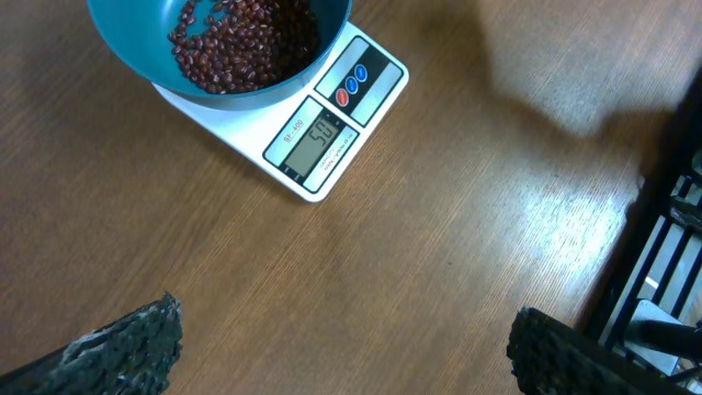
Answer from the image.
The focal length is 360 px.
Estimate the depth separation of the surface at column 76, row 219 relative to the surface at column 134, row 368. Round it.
22 cm

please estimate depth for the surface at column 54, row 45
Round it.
32 cm

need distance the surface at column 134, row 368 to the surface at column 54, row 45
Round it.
37 cm

